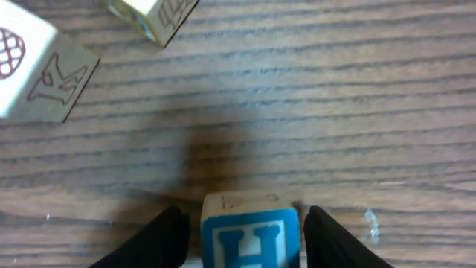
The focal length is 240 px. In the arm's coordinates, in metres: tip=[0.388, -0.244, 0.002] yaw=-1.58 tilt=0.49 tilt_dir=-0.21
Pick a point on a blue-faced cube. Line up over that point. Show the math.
Blue-faced cube: at (250, 219)
Spot straight below the gripper: (236, 220)
Offset right in the image: about 0.002 m
Offset up in the image: about 0.006 m
Image right, in the arm's axes = (cos(yaw), sin(yaw)) = (cos(-1.58), sin(-1.58)) = (-0.009, -1.000)
Image up, in the arm's axes = (-sin(yaw), cos(yaw)) = (1.000, -0.009)
Move = offset right * image right + offset up * image up = 0.002 * (-0.009, -1.000) + 0.006 * (1.000, -0.009) = (0.006, -0.002) m
New position = tip + move = (0.388, -0.244) + (0.006, -0.002) = (0.394, -0.246) m
Length of the move = sqrt(0.006^2 + (-0.002)^2) = 0.006 m
Lined up to begin with (within 0.02 m)? 0.006 < 0.02, so yes
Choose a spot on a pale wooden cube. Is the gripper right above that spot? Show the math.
Pale wooden cube: at (47, 64)
Spot straight below the gripper: (236, 220)
Offset right in the image: about -0.060 m
Offset up in the image: about 0.053 m
Image right, in the arm's axes = (cos(yaw), sin(yaw)) = (cos(-1.58), sin(-1.58)) = (-0.009, -1.000)
Image up, in the arm's axes = (-sin(yaw), cos(yaw)) = (1.000, -0.009)
Move = offset right * image right + offset up * image up = -0.060 * (-0.009, -1.000) + 0.053 * (1.000, -0.009) = (0.054, 0.060) m
New position = tip + move = (0.388, -0.244) + (0.054, 0.060) = (0.442, -0.184) m
Length of the move = sqrt(0.054^2 + 0.060^2) = 0.081 m
Lined up (within 0.02 m)? 0.081 >= 0.02, so no
